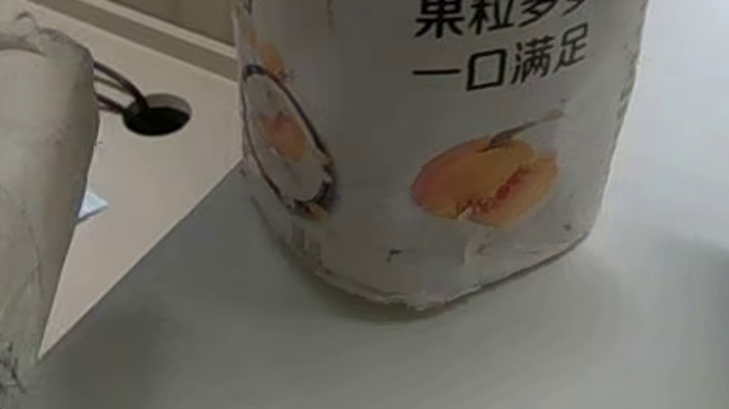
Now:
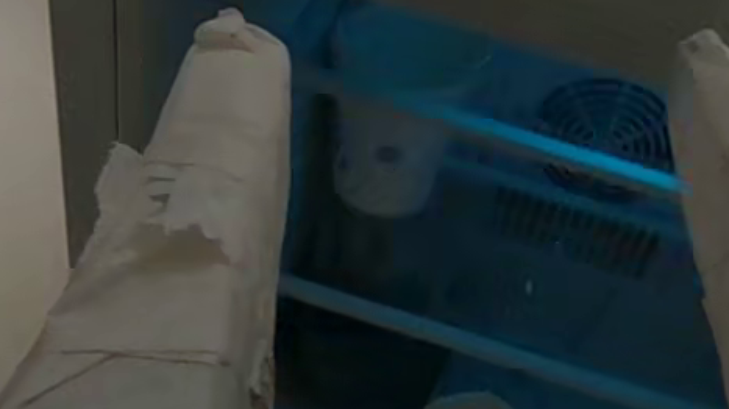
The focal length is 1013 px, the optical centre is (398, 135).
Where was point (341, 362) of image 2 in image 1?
out of view
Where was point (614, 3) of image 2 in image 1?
out of view
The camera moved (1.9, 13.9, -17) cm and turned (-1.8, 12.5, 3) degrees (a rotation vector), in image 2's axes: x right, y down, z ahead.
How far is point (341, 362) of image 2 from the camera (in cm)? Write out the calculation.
Same point in image 1: out of view, so can't triangulate
Depth by eye ~ 58.0 cm
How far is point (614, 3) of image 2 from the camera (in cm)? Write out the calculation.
Same point in image 1: out of view, so can't triangulate
Depth by eye ~ 24.6 cm
